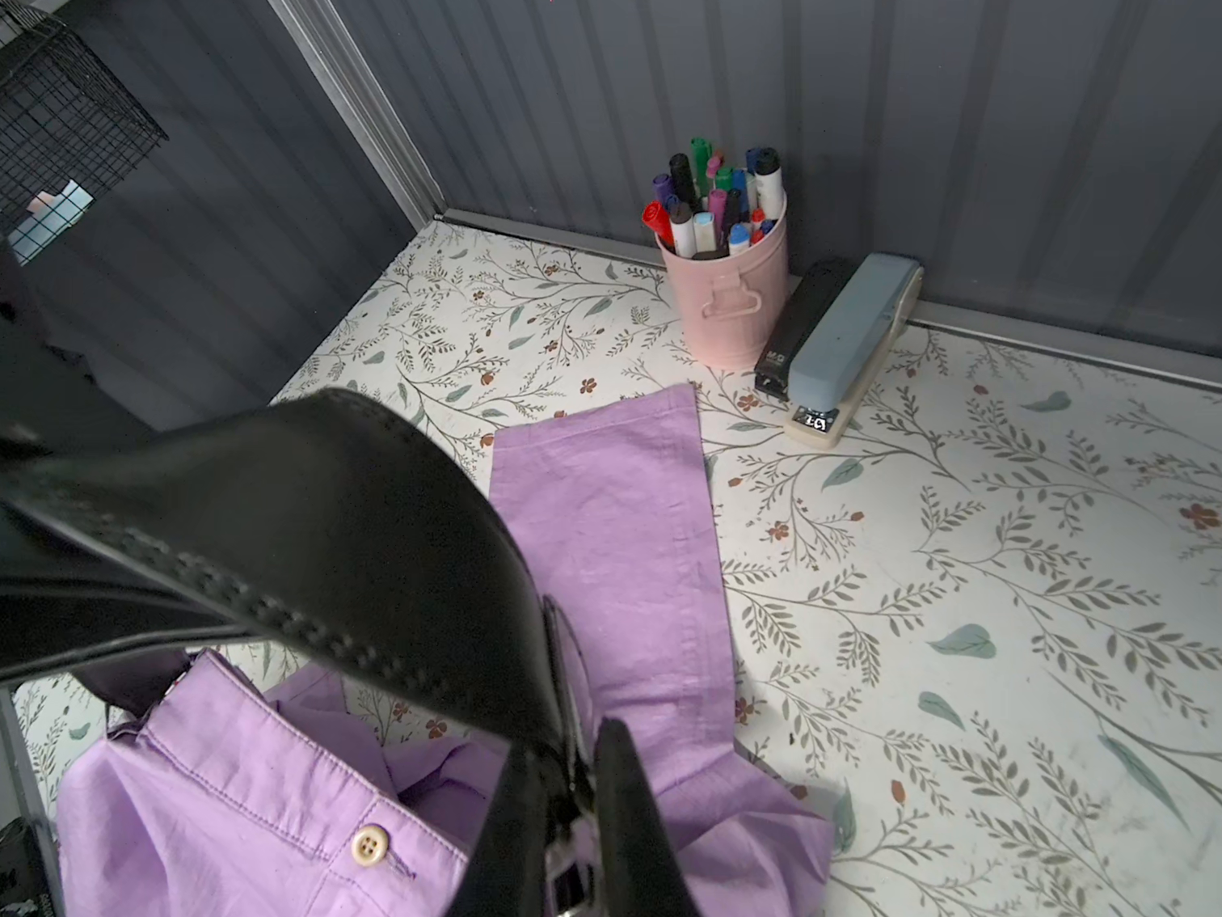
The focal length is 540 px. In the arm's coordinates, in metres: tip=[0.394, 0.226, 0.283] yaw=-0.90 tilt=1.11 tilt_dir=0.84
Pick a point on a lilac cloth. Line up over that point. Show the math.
Lilac cloth: at (217, 806)
Going straight down, the gripper lands at: (582, 752)
Gap right in the picture ~ -0.214 m
Gap up in the picture ~ 0.001 m
Picture right, in the arm's axes = (cos(yaw), sin(yaw)) = (cos(-0.90), sin(-0.90)) = (0.622, -0.783)
Picture up, in the arm's axes = (-sin(yaw), cos(yaw)) = (0.783, 0.622)
Move = gap right * picture right + gap up * picture up = -0.214 * (0.622, -0.783) + 0.001 * (0.783, 0.622) = (-0.132, 0.168) m
Goal = tip + move = (0.394, 0.226) + (-0.132, 0.168) = (0.262, 0.394) m
Length of the move = sqrt((-0.132)**2 + 0.168**2) = 0.214 m
Lined up already (within 0.02 m)? 0.214 >= 0.02, so no
